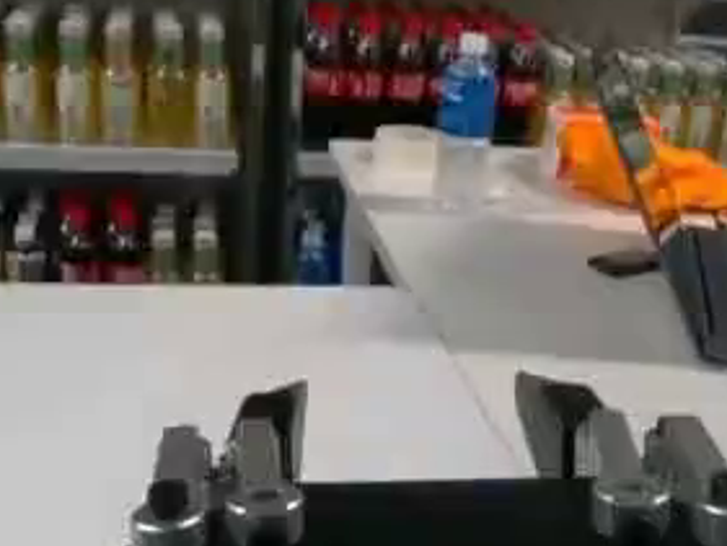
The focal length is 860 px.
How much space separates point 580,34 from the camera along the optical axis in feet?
5.76

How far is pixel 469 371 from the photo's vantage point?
632 mm

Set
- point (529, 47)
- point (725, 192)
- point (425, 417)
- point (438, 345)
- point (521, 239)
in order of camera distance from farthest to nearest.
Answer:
point (529, 47) > point (725, 192) > point (521, 239) > point (438, 345) > point (425, 417)

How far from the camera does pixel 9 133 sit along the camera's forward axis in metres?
1.36

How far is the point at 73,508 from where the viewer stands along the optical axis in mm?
453

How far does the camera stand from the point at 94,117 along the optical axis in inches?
54.44

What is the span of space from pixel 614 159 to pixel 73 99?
83.8 cm

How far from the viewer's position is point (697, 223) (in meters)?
1.05

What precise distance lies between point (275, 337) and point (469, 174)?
0.41m

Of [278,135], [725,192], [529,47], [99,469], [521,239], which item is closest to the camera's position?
[99,469]

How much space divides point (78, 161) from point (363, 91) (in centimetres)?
47.6

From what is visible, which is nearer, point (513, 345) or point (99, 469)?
point (99, 469)

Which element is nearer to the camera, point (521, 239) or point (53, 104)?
point (521, 239)

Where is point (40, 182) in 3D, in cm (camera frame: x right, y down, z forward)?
(-58.8, -16.6, 157.8)

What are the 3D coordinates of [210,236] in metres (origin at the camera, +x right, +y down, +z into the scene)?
(-0.261, -0.063, 1.486)

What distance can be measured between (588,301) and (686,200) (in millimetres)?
379

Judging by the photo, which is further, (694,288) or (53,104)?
(53,104)

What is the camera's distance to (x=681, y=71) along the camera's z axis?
5.132 ft

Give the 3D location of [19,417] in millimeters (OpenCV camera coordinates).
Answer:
(-206, 86, 528)

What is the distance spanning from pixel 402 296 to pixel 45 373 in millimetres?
303

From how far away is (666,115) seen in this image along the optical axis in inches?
62.02

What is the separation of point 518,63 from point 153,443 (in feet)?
3.86

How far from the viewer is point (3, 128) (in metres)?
1.36
